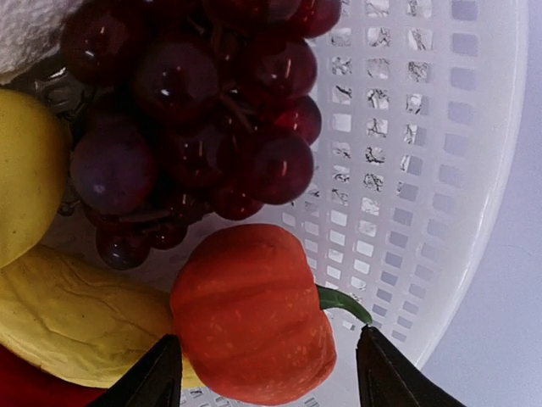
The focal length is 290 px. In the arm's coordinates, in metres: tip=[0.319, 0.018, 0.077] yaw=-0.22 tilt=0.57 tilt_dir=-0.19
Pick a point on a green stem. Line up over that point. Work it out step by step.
Green stem: pixel (344, 301)
Going straight down, the gripper lands at: (267, 349)
Error right in the picture ≈ 0.032 m
Error up in the picture ≈ 0.009 m
Picture right, in the arm's axes = (cos(yaw), sin(yaw)) = (cos(-0.22), sin(-0.22)) = (0.976, -0.218)
Picture up, in the arm's axes = (-sin(yaw), cos(yaw)) = (0.218, 0.976)
Move = error right × picture right + error up × picture up = 0.032 × (0.976, -0.218) + 0.009 × (0.218, 0.976) = (0.033, 0.002) m
New position = tip + move = (0.319, 0.018) + (0.033, 0.002) = (0.352, 0.020) m
Distance to move = √(0.033² + 0.002²) = 0.033 m
Lined up before moving (within 0.02 m)? 0.033 ≥ 0.02, so no
